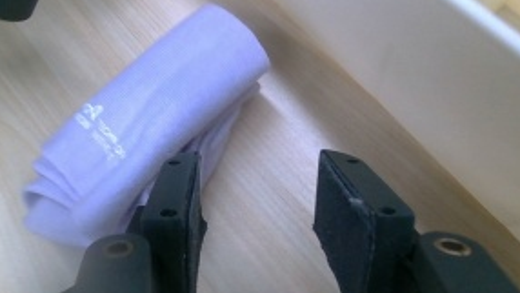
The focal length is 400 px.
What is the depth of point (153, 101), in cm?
13.5
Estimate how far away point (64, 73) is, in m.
0.186
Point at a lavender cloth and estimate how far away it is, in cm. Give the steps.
Position in the image: (162, 111)
Endpoints: (40, 232), (257, 44)
Span in the image = √((257 - 40)² + (232 - 44)²) = 287 px
True span ≈ 10.2 cm
Distance from the camera = focal length · true span / span in the image = 400 · 10.2 / 287 = 14.2 cm
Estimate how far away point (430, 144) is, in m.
0.131
